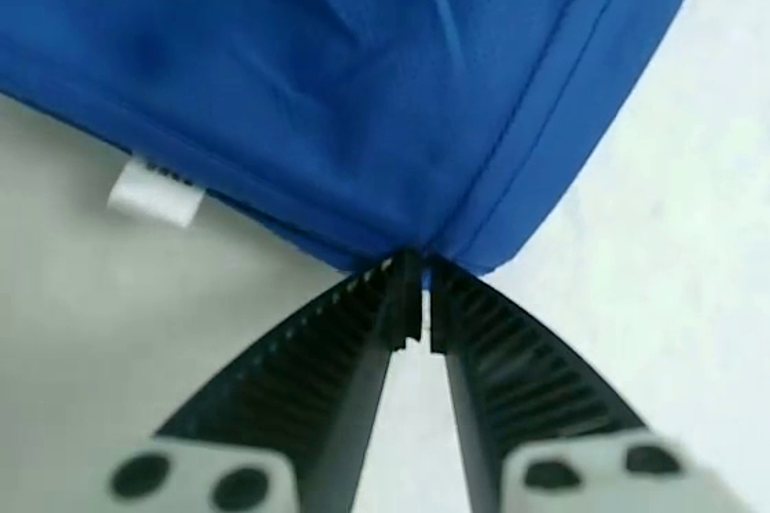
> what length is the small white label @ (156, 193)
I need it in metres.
Looks like 0.016m.
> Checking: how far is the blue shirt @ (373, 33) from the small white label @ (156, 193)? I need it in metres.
Straight line: 0.053m.
